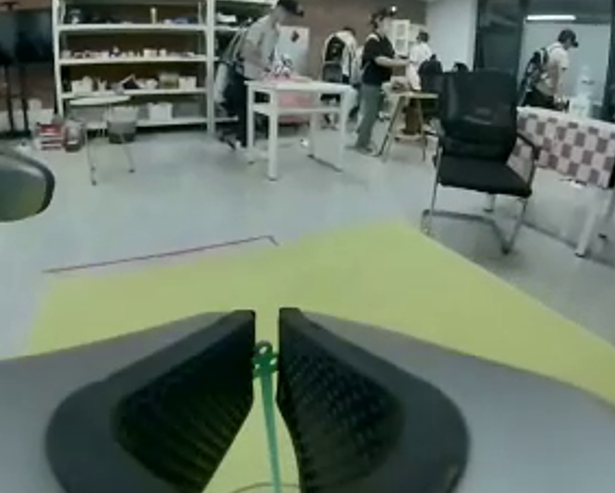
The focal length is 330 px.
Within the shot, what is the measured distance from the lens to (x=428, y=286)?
490 mm

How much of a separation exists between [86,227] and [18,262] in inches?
18.59

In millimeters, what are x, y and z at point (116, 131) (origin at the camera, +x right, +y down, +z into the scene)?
(-2236, -1245, 3285)

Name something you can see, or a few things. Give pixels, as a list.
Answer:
- thin green spoon (271, 441)

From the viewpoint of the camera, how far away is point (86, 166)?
262.8 centimetres

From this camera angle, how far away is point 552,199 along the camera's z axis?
99.37 inches

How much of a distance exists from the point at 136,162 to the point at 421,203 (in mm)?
2586

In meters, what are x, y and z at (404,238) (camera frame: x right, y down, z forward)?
(0.175, -0.010, 0.600)

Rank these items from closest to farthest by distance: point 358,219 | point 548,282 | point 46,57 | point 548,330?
point 548,330 → point 548,282 → point 358,219 → point 46,57

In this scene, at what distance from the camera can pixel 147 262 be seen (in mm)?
1596

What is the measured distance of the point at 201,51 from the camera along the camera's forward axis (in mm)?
3815

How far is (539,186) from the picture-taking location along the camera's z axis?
2776 mm

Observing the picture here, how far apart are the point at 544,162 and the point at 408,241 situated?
183.3 centimetres

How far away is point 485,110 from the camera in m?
1.752

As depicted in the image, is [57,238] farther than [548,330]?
Yes

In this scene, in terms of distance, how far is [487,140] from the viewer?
181.1 centimetres

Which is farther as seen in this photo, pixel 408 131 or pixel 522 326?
pixel 408 131

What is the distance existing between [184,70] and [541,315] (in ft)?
15.180
